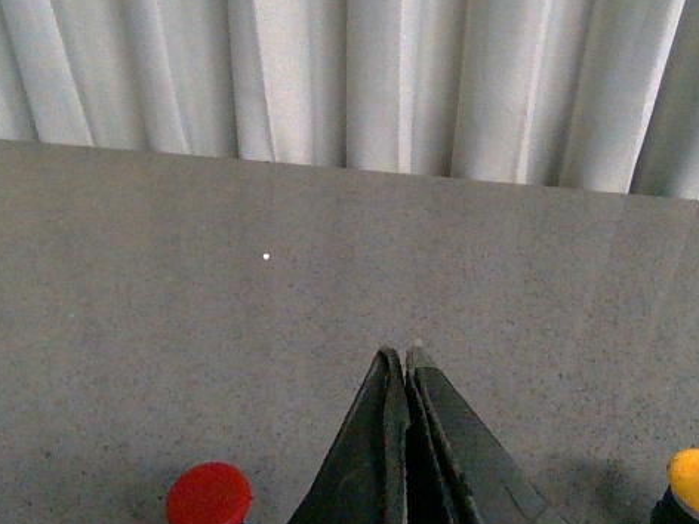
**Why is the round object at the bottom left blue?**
It isn't blue; it's red.

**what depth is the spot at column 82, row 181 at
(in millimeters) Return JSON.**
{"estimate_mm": 712}

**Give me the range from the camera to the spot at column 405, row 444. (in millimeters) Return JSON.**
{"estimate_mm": 80}

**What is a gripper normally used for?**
Grasping and holding objects.

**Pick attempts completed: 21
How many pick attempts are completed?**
21 attempts

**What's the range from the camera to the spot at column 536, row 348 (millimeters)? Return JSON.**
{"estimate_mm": 461}

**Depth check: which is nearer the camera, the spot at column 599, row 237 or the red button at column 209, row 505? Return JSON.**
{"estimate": "red button at column 209, row 505"}

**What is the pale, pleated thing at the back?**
It looks like a curtain.

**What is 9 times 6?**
54

